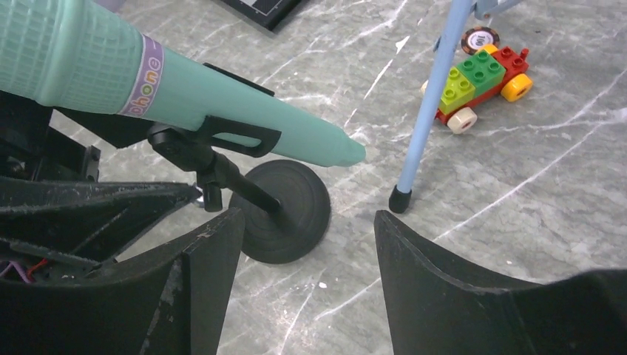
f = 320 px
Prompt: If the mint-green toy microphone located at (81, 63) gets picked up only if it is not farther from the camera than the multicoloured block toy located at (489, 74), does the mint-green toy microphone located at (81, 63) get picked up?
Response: Yes.

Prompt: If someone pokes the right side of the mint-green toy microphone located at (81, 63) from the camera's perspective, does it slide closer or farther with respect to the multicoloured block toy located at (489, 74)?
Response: Farther.

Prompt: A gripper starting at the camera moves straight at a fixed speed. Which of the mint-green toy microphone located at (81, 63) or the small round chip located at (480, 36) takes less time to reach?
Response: The mint-green toy microphone.

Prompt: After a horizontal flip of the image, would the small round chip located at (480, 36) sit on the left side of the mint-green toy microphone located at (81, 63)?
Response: Yes.

